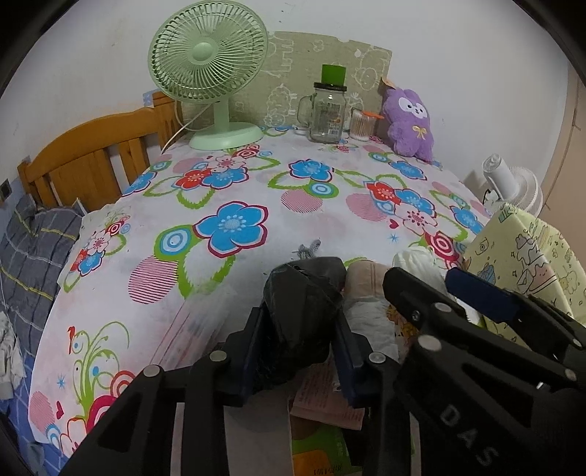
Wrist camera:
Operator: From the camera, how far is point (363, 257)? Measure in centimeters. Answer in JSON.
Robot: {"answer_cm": 22.4}
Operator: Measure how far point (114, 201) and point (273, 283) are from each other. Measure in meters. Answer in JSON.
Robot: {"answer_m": 0.844}
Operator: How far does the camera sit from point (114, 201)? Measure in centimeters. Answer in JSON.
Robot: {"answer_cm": 61.1}
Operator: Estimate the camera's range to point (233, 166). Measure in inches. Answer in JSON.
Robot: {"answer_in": 14.0}
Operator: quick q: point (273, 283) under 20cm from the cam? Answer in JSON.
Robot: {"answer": true}
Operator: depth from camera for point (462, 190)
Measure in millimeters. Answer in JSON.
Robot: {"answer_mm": 391}
